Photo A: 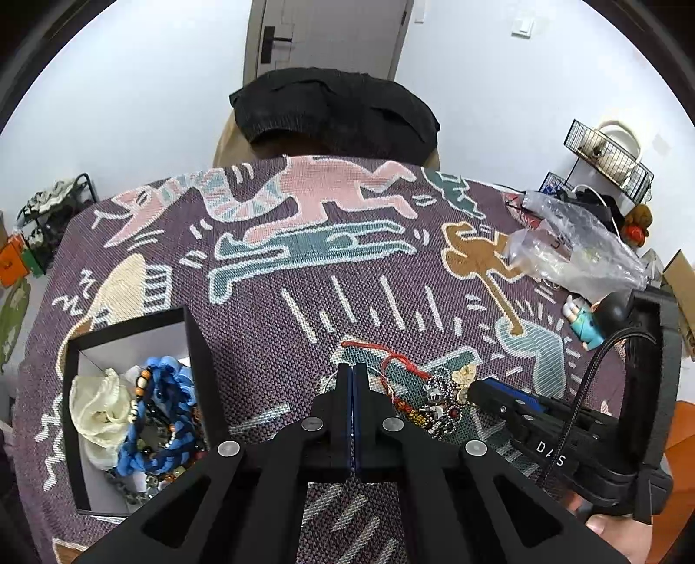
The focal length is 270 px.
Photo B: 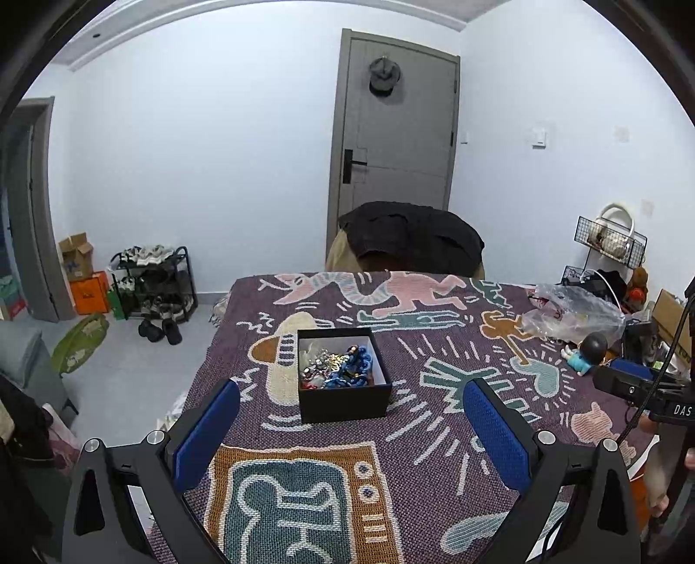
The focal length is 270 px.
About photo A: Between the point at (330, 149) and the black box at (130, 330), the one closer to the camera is the black box at (130, 330).
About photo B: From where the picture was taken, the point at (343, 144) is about 1.510 m away.
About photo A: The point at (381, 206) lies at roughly 0.352 m from the camera.
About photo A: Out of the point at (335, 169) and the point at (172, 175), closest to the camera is the point at (335, 169).
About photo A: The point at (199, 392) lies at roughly 0.114 m from the camera.
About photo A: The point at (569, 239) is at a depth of 0.308 m.
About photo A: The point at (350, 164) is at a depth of 0.350 m.
